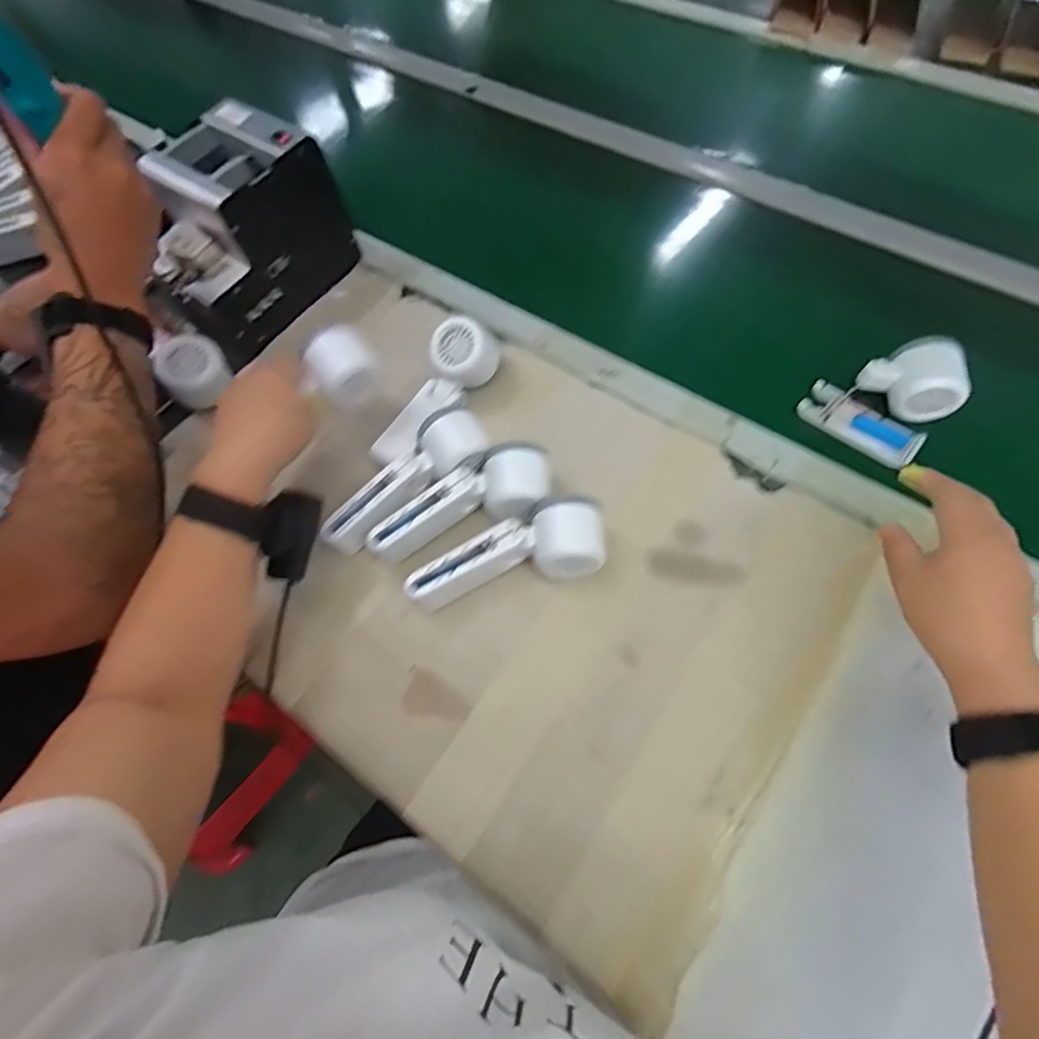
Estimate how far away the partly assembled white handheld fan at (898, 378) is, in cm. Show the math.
Opposite edges: (799, 418), (964, 349)
Physical size ≈ 16.1 cm
Size in the image = sqrt((964 - 799)^2 + (418 - 349)^2) = 179 px
Focal length ≈ 550 px
Depth = focal length * physical size / size in the image = 550 * 16.1 / 179 = 49.5 cm
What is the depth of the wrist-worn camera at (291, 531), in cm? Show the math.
Opposite edges: (297, 490), (278, 580)
Physical size ≈ 7.2 cm
Size in the image = sqrt((297 - 278)^2 + (580 - 490)^2) = 92 px
Depth = focal length * physical size / size in the image = 550 * 7.2 / 92 = 43.0 cm
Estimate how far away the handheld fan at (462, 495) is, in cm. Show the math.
Opposite edges: (368, 535), (550, 466)
Physical size ≈ 17.0 cm
Size in the image = sqrt((550 - 368)^2 + (535 - 466)^2) = 195 px
Depth = focal length * physical size / size in the image = 550 * 17.0 / 195 = 47.9 cm
